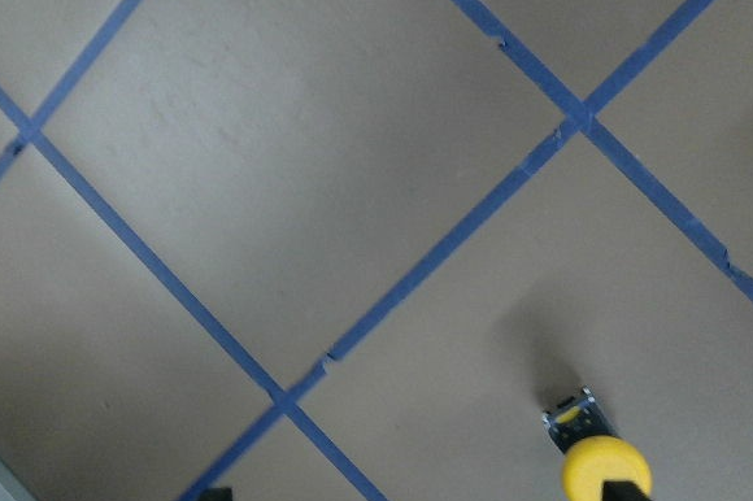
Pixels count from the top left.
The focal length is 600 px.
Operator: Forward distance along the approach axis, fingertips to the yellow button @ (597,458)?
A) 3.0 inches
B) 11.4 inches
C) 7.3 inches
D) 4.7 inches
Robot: D) 4.7 inches
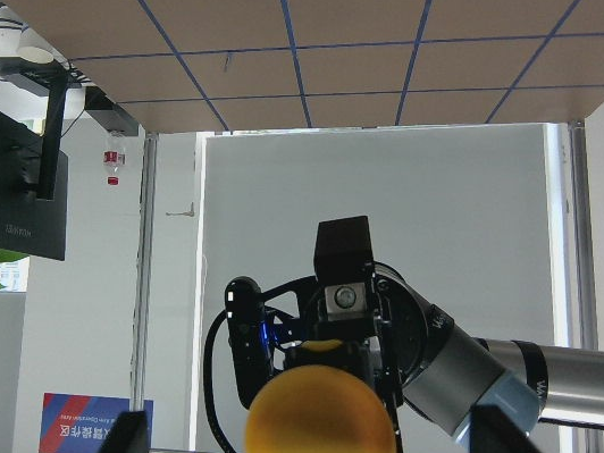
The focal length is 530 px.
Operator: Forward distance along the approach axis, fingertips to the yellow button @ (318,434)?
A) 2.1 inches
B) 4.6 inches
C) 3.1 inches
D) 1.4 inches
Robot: A) 2.1 inches
